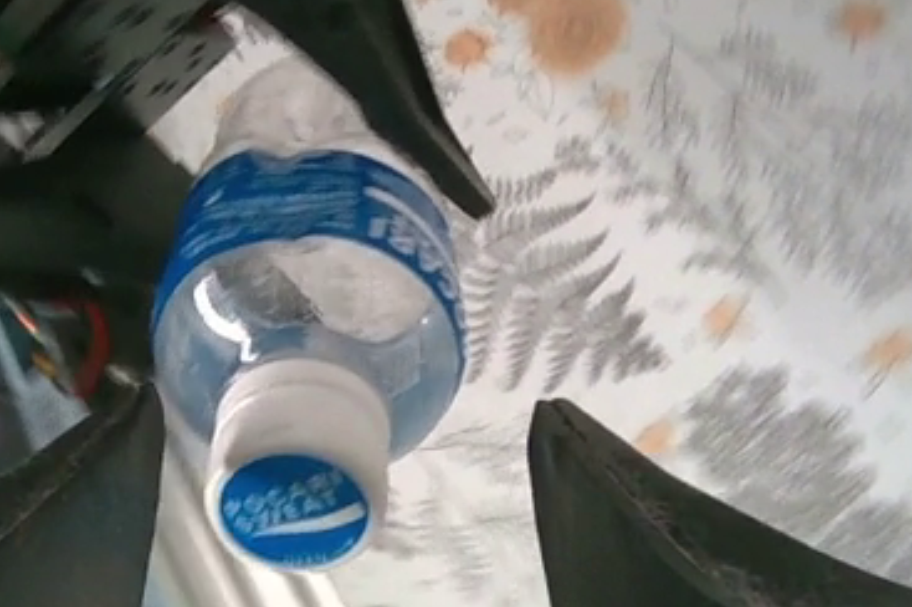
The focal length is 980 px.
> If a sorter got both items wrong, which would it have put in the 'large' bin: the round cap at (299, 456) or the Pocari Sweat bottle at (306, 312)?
The round cap.
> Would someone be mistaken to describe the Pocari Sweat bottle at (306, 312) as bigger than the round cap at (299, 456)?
No.
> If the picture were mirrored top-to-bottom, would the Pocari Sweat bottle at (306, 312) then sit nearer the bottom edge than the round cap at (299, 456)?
Yes.
